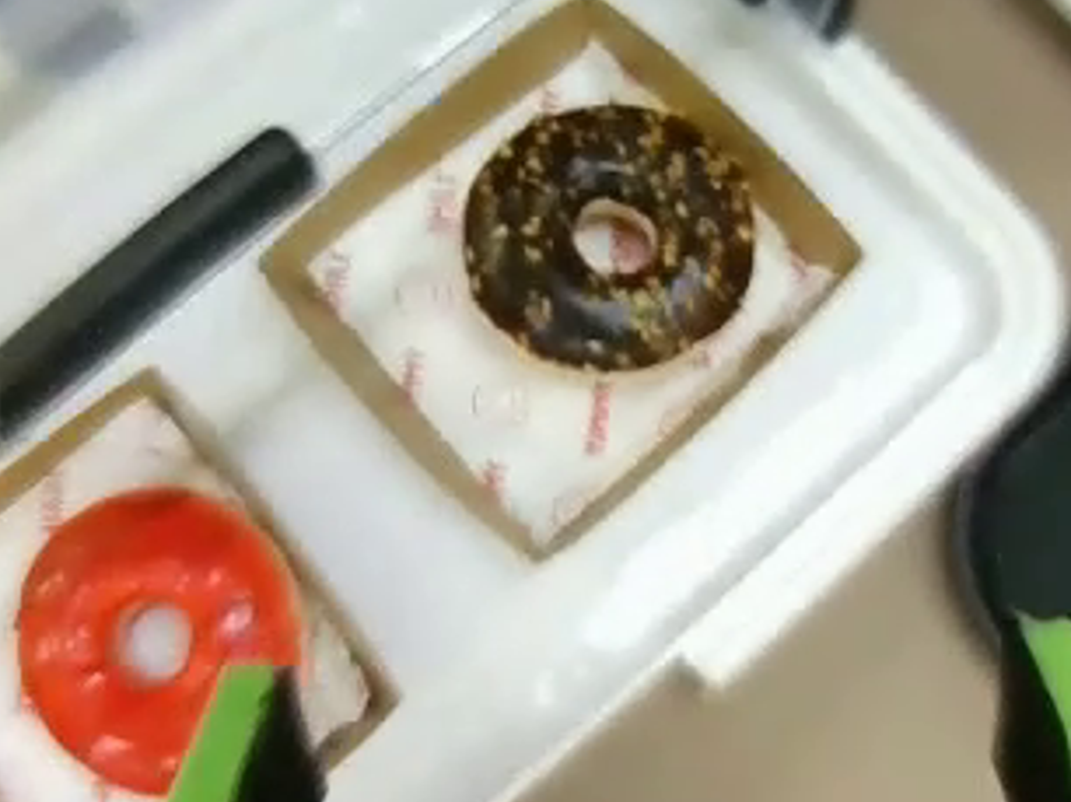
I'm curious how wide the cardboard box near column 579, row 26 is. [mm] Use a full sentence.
From the image, the width of the cardboard box near column 579, row 26 is estimated at 149 mm.
